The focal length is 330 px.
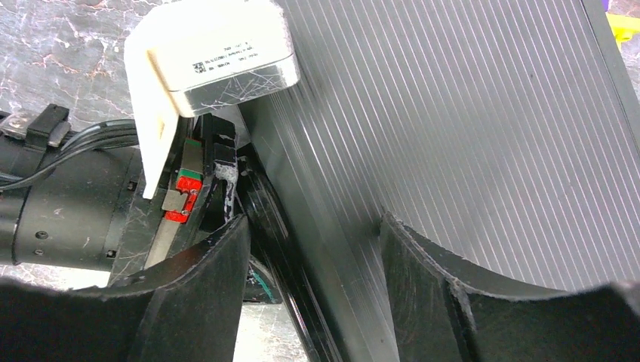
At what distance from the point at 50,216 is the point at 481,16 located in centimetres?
19.9

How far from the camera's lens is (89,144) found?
0.121 metres

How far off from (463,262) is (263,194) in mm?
81

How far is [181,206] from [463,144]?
0.126 meters

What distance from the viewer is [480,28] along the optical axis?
0.155 m

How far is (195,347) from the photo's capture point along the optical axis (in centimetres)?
6.3

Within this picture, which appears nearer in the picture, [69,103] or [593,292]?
[593,292]

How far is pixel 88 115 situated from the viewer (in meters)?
0.215

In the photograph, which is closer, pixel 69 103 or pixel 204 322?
pixel 204 322

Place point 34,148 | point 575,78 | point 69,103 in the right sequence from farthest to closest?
point 69,103 > point 575,78 > point 34,148

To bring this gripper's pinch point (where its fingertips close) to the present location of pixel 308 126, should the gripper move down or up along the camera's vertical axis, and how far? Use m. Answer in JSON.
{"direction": "up", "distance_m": 0.039}

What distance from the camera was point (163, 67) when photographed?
3.62 inches

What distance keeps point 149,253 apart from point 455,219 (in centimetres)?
13.3

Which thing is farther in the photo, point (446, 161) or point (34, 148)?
point (446, 161)

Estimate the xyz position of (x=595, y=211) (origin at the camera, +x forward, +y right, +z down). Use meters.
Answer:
(0.174, 0.149, 0.016)

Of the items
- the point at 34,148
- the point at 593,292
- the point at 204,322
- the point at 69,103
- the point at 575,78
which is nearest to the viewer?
the point at 593,292

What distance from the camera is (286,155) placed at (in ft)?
0.426

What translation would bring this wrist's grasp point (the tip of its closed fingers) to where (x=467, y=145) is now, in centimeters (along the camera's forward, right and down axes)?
(0.6, 7.3, -3.4)

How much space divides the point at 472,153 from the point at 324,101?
79 millimetres

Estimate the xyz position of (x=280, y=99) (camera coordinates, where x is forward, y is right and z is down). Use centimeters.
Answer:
(12.4, -1.4, -3.1)

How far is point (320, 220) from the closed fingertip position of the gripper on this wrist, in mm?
14

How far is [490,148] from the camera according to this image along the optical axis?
6.29 inches

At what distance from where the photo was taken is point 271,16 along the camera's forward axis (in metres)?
0.092

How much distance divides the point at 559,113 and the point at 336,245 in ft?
0.451

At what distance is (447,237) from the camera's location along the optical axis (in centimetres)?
15.5

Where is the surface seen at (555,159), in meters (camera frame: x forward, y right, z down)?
(0.170, 0.125, -0.012)

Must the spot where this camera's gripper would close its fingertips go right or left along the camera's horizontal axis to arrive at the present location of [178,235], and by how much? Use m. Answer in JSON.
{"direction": "left", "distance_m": 0.050}
